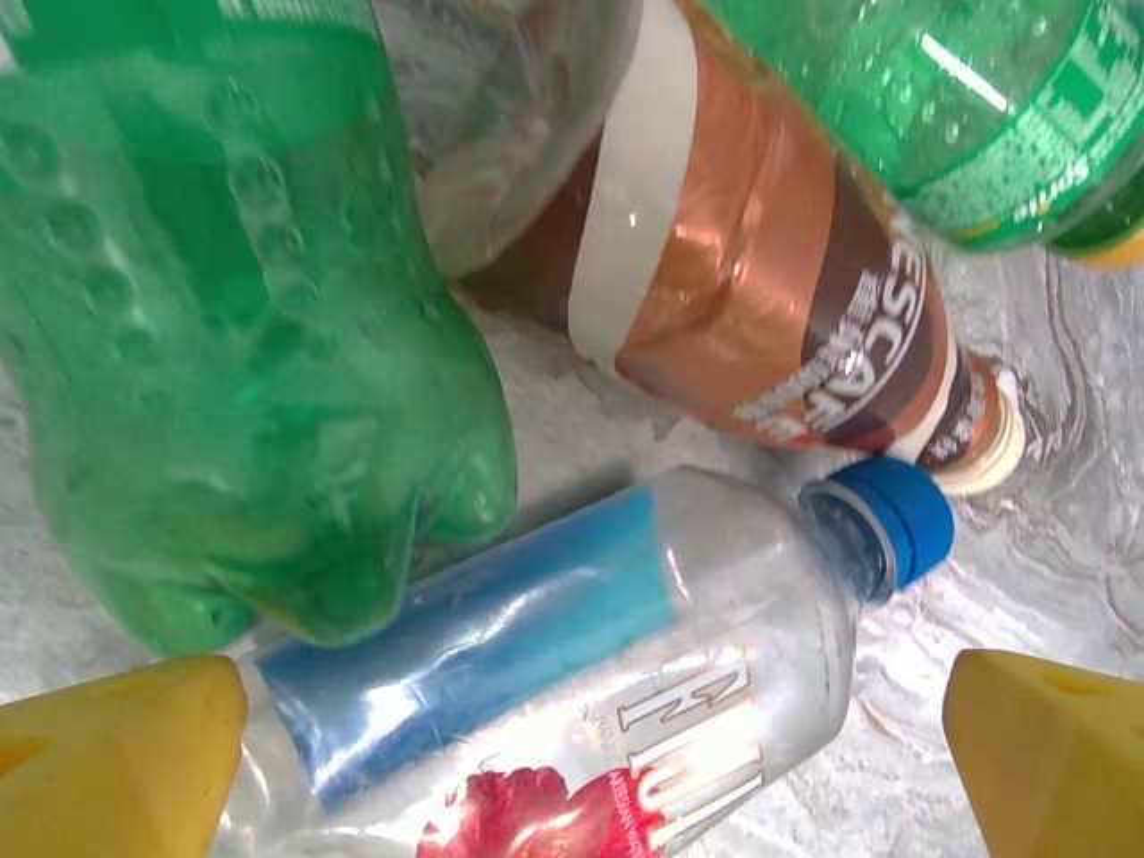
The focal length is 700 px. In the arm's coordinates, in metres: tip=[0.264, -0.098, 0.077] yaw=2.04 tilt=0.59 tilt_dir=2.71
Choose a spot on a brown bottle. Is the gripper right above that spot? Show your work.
Brown bottle: at (769, 286)
Spot straight below the gripper: (545, 653)
Offset right in the picture ≈ 0.032 m
Offset up in the picture ≈ 0.054 m
Picture right, in the arm's axes = (cos(yaw), sin(yaw)) = (cos(2.04), sin(2.04)) = (-0.452, 0.892)
Picture up, in the arm's axes = (-sin(yaw), cos(yaw)) = (-0.892, -0.452)
Move = offset right × picture right + offset up × picture up = 0.032 × (-0.452, 0.892) + 0.054 × (-0.892, -0.452) = (-0.063, 0.004) m
Goal = tip + move = (0.264, -0.098) + (-0.063, 0.004) = (0.201, -0.094) m
Distance to move = √((-0.063)² + 0.004²) = 0.063 m
Lined up (within 0.02 m)? 0.063 ≥ 0.02, so no
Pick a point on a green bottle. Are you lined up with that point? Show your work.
Green bottle: at (233, 322)
Spot straight below the gripper: (545, 653)
Offset right in the picture ≈ -0.041 m
Offset up in the picture ≈ 0.048 m
Picture right, in the arm's axes = (cos(yaw), sin(yaw)) = (cos(2.04), sin(2.04)) = (-0.452, 0.892)
Picture up, in the arm's axes = (-sin(yaw), cos(yaw)) = (-0.892, -0.452)
Move = offset right × picture right + offset up × picture up = -0.041 × (-0.452, 0.892) + 0.048 × (-0.892, -0.452) = (-0.024, -0.058) m
Goal = tip + move = (0.264, -0.098) + (-0.024, -0.058) = (0.240, -0.156) m
Distance to move = √((-0.024)² + (-0.058)²) = 0.063 m
Lined up (within 0.02 m)? 0.063 ≥ 0.02, so no
